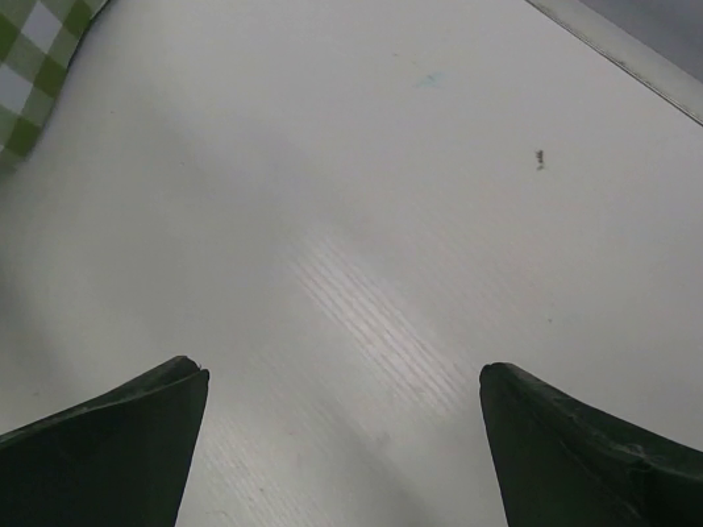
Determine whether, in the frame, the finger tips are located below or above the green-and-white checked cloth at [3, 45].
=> Below
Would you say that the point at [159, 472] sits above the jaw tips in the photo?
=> No
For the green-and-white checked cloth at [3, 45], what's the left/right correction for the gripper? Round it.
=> Left by 8 in
